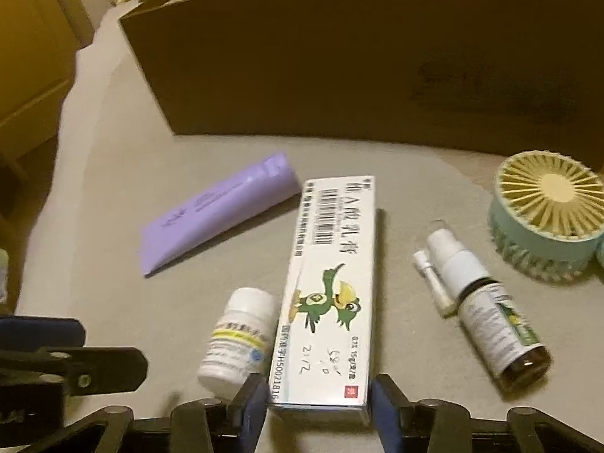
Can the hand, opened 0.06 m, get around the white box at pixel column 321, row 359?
yes
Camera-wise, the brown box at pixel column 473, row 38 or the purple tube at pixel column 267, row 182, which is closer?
the brown box
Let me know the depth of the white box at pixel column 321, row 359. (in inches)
5.6 in
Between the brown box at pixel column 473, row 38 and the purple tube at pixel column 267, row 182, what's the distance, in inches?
5.7 in
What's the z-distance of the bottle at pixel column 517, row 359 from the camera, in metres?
0.151 m
